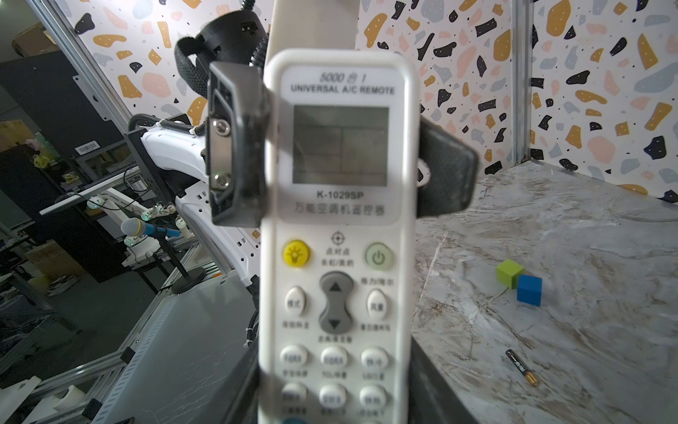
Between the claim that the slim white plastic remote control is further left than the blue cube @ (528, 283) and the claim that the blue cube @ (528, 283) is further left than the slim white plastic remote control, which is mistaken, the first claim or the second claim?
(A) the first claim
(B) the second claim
B
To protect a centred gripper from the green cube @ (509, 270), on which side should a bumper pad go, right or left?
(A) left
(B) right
B
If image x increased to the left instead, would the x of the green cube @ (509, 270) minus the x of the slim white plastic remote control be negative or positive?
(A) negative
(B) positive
A
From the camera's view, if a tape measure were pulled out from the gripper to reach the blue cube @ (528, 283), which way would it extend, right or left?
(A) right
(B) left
A
